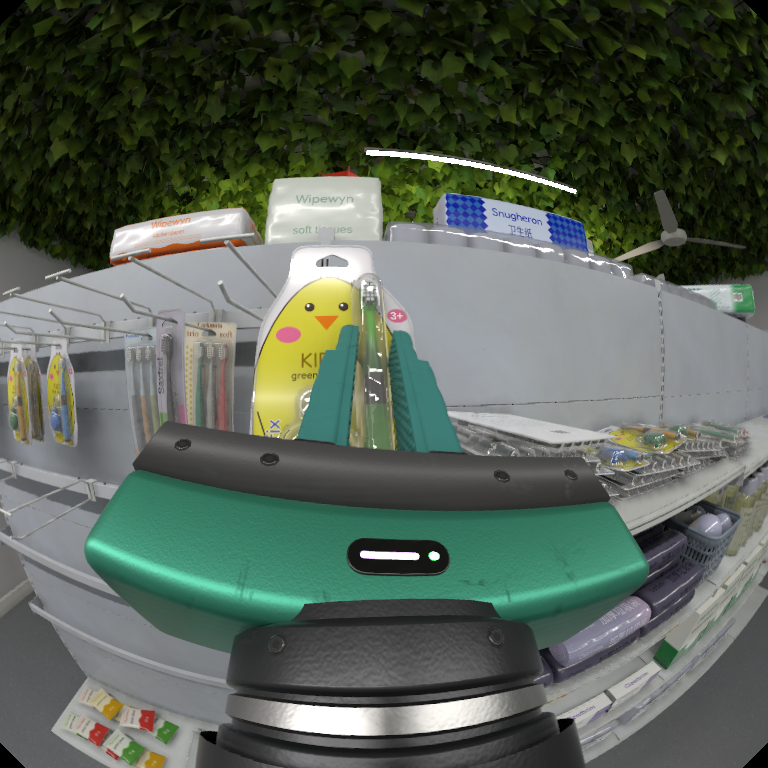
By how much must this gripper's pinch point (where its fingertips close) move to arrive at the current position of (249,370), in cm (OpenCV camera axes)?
(-23.4, 0.2, 32.4)

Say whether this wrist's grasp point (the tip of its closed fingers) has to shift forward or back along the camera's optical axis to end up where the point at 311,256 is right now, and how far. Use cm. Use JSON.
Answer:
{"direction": "forward", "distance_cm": 2.1}

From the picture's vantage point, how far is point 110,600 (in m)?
0.502

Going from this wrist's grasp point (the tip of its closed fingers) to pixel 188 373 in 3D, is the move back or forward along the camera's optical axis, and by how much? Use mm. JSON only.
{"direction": "forward", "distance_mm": 231}

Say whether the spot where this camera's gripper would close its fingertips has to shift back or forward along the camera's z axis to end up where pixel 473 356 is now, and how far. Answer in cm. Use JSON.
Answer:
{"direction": "forward", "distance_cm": 37.0}

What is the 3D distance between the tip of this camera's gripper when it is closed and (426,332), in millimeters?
373

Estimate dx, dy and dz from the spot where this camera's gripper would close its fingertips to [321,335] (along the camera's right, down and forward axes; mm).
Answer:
(-37, -8, 7)

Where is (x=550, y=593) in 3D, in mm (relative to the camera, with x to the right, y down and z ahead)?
(32, 40, 46)

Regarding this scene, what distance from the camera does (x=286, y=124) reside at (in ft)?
3.386

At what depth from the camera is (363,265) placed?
0.233 m

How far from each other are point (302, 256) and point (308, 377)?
98 mm

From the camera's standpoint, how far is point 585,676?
29.7 centimetres

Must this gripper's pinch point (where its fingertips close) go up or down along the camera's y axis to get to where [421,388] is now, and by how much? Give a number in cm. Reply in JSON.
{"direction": "down", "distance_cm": 2.8}

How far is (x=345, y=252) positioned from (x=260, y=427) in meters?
0.146

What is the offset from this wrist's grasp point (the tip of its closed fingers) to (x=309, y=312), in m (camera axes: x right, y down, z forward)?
(-0.046, -0.025, 0.010)

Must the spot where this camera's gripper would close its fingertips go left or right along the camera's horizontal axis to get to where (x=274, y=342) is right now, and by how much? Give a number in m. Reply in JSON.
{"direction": "left", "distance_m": 0.069}

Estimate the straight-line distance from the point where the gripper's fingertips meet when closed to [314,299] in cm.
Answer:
5.8

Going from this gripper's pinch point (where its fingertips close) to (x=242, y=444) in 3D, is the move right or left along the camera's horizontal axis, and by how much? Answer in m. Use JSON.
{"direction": "left", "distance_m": 0.029}

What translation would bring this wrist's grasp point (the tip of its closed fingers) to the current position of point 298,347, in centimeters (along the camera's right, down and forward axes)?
(-5.2, 0.1, 0.3)

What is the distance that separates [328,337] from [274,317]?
1.66 inches
